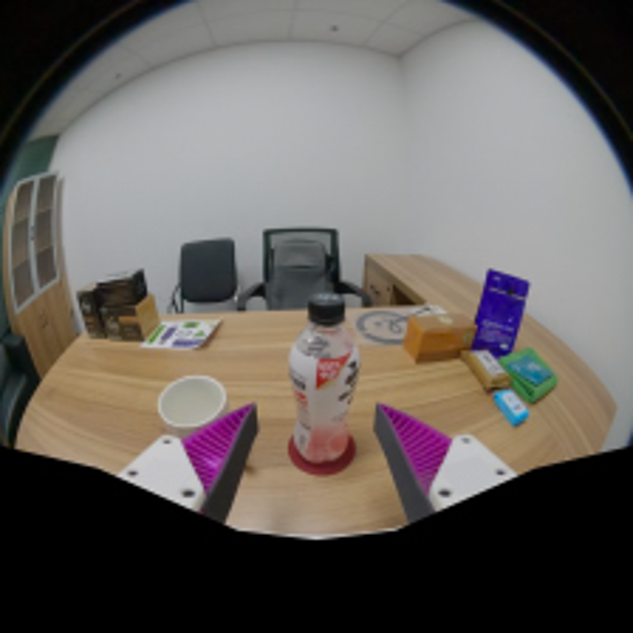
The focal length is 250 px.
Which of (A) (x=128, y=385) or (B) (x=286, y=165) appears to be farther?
(B) (x=286, y=165)

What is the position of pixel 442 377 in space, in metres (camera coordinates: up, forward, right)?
(-0.119, 0.425, 0.243)

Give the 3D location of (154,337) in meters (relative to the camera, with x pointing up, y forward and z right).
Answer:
(-0.056, 0.531, -0.417)

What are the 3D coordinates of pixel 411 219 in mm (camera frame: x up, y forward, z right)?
(723, 1657, 705)

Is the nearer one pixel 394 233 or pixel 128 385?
pixel 128 385

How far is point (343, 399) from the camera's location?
21.7 cm

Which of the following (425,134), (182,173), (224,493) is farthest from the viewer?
(182,173)

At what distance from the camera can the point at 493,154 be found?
0.718 m

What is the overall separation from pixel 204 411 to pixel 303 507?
7.15 inches

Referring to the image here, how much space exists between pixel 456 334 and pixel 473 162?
1065 millimetres

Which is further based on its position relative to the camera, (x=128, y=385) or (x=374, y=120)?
(x=374, y=120)

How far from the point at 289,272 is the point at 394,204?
1.008 metres

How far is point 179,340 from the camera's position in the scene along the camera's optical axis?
0.525 meters

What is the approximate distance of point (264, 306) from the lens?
1838 millimetres

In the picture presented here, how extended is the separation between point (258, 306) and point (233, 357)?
1384 millimetres

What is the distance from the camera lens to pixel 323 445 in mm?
247

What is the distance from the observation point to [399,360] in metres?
0.481

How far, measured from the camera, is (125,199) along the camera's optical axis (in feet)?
4.183

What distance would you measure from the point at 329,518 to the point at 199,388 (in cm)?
22.9

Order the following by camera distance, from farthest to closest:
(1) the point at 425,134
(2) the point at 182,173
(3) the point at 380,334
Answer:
1. (2) the point at 182,173
2. (1) the point at 425,134
3. (3) the point at 380,334

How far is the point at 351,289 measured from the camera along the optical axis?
50.65 inches

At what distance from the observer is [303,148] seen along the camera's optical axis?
1381 mm

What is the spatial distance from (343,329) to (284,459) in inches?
7.76
